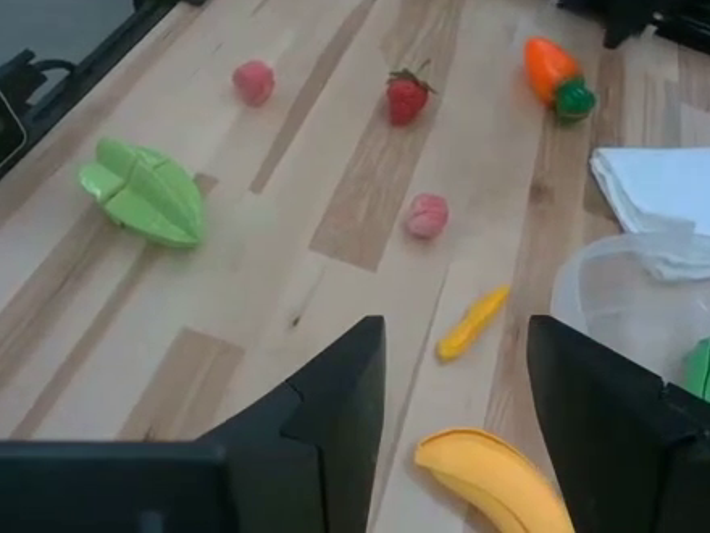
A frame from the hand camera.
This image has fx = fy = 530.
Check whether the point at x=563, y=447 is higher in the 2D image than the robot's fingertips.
No
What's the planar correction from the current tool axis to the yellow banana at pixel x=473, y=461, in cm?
Right: 2.2 centimetres; down: 13.4 centimetres
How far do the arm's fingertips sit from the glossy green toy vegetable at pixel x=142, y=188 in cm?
Roughly 24.3 centimetres
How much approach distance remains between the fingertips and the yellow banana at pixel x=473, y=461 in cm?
Roughly 10.9 centimetres
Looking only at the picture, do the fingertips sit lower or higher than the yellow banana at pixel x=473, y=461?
Higher
